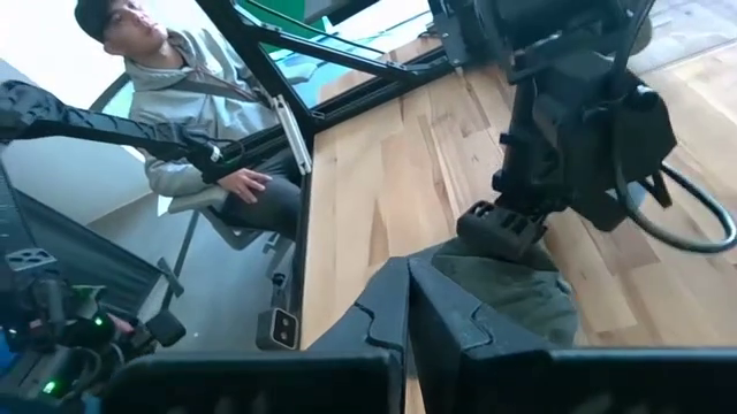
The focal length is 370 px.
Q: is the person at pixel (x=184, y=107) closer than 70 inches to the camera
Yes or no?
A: Yes
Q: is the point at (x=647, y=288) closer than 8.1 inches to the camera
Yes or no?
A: No
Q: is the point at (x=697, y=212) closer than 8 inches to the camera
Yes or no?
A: No
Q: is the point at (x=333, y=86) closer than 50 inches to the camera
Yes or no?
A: Yes
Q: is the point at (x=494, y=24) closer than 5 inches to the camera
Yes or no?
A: No
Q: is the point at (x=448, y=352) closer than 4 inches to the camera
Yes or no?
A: Yes
